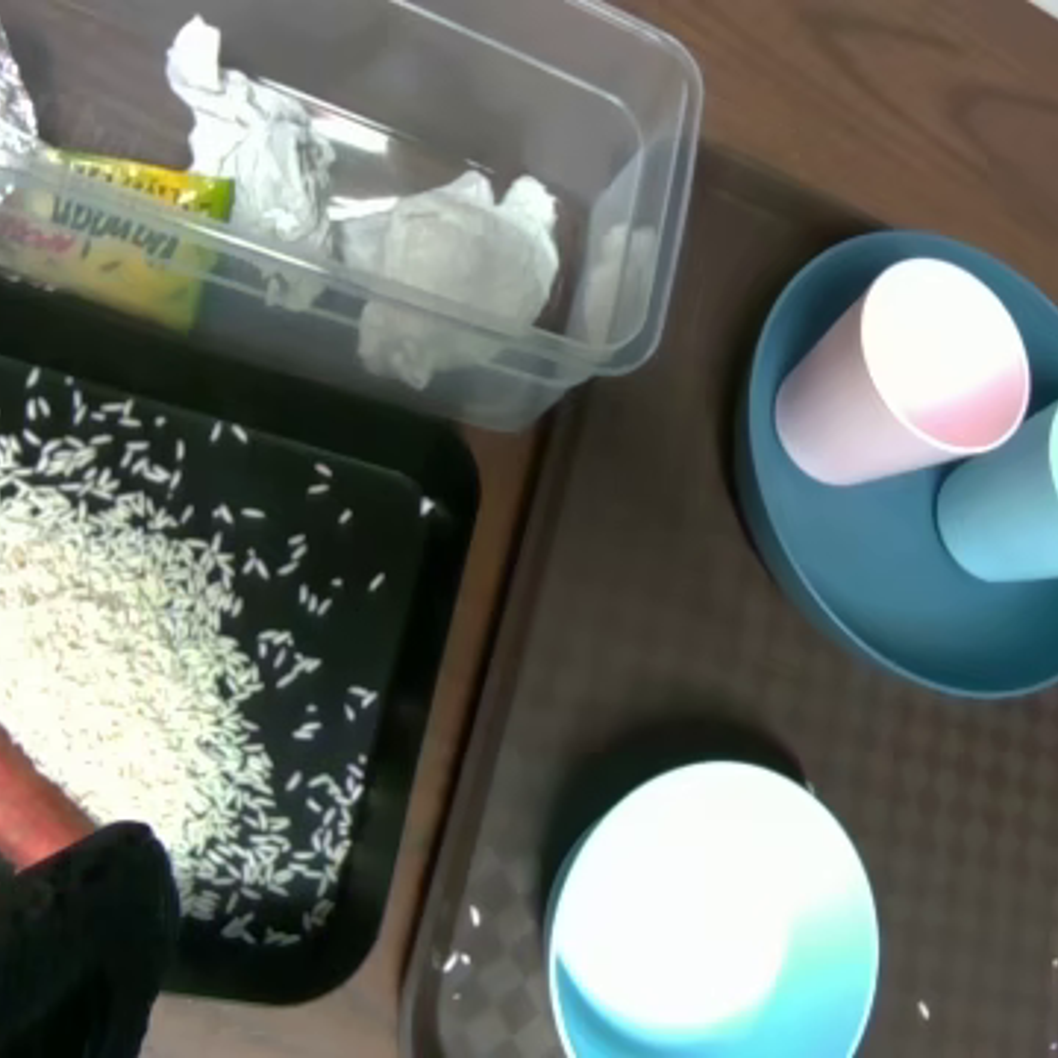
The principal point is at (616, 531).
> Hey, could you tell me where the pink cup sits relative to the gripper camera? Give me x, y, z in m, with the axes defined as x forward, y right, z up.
(0.357, 0.106, 0.049)
